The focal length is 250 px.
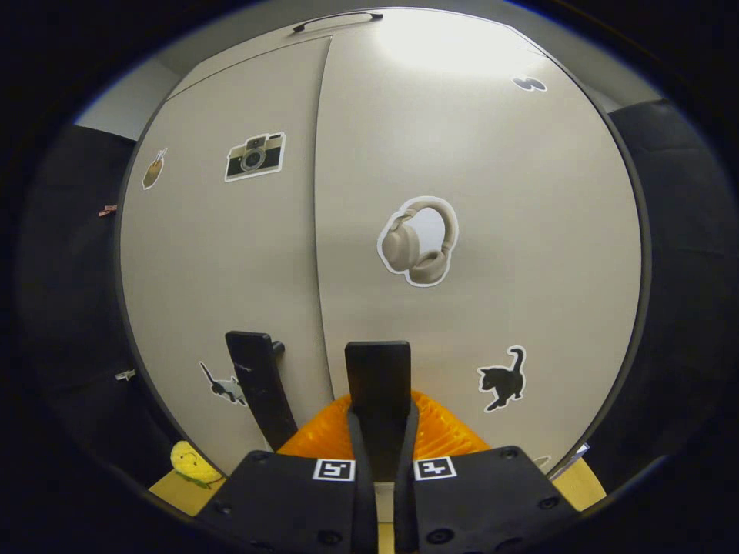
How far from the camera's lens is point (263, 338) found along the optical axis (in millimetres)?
125

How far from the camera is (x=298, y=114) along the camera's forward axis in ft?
0.471

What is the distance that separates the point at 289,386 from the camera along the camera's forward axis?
162 mm

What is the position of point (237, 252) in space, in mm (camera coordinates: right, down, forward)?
(-94, -20, 157)

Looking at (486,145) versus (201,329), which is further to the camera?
(201,329)

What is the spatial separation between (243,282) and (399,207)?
0.391 ft

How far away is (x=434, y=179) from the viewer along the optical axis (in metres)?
0.136

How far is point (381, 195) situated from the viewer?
0.459 ft

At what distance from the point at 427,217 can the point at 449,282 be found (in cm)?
4.5

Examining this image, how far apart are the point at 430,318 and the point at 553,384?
126mm

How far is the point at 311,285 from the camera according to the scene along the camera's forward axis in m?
0.153

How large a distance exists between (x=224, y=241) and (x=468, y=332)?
183 millimetres

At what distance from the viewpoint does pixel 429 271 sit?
0.461 ft

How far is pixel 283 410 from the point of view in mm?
131

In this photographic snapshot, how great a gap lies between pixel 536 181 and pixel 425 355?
0.504 ft

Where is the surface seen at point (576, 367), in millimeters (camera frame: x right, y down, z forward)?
(166, 82, 133)

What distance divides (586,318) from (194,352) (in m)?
0.329

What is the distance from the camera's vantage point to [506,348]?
13.9 cm

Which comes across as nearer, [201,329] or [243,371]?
[243,371]

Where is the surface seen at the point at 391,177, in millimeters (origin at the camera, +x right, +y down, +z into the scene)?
(13, -69, 139)
